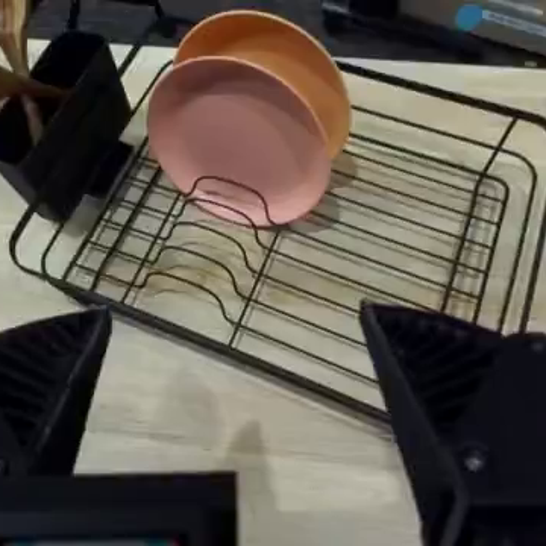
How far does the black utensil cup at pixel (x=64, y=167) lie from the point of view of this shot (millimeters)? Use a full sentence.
The black utensil cup at pixel (x=64, y=167) appears at a camera distance of 498 mm.
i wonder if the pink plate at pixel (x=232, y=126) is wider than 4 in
Yes.
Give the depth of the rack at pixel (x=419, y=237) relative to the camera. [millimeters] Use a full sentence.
Seen from the camera, the rack at pixel (x=419, y=237) lies at a depth of 547 mm.
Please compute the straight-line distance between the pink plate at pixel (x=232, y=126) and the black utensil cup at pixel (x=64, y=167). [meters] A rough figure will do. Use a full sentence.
The real-world distance between the pink plate at pixel (x=232, y=126) and the black utensil cup at pixel (x=64, y=167) is approximately 0.16 m.
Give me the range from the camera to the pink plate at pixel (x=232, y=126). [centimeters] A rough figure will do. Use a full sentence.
Measured from the camera, the pink plate at pixel (x=232, y=126) is 50 cm away.
